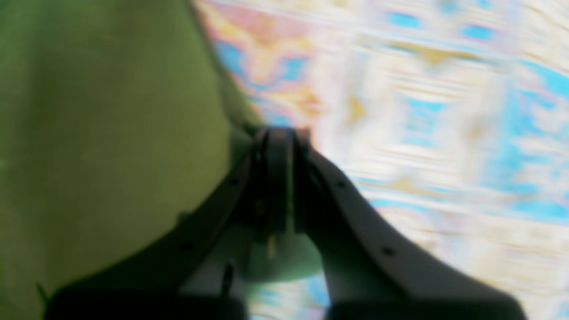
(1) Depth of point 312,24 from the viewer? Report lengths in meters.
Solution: Approx. 0.125m
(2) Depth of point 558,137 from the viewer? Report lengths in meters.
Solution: Approx. 0.136m
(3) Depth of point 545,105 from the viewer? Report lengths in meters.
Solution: Approx. 0.134m
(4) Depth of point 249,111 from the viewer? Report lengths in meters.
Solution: Approx. 0.124m
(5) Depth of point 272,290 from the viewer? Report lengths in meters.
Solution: Approx. 0.142m
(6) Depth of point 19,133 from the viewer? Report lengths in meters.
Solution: Approx. 0.117m
